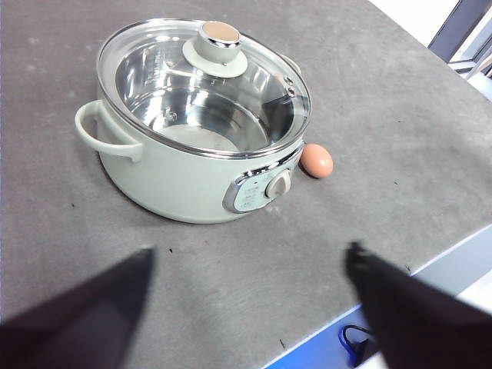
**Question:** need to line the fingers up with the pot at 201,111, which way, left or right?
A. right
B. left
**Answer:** B.

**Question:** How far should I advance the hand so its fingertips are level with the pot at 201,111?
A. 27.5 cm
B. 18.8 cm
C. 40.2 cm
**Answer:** C.

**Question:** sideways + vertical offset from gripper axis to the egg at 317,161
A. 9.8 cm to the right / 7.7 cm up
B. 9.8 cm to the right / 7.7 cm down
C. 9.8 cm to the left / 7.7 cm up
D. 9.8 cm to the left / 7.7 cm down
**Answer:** B.

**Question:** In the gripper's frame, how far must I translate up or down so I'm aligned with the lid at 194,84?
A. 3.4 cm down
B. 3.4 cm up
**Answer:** B.

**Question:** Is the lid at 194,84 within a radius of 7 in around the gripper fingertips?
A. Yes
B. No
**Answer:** B.

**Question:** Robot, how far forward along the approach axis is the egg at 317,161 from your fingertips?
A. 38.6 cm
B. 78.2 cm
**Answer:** A.

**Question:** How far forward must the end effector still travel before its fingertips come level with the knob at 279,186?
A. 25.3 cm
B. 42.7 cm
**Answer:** A.

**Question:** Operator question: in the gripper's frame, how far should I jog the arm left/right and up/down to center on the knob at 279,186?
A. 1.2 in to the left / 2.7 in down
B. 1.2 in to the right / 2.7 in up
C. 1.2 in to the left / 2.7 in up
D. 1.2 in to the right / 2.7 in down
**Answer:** D.

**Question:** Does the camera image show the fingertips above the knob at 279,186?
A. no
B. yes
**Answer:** A.

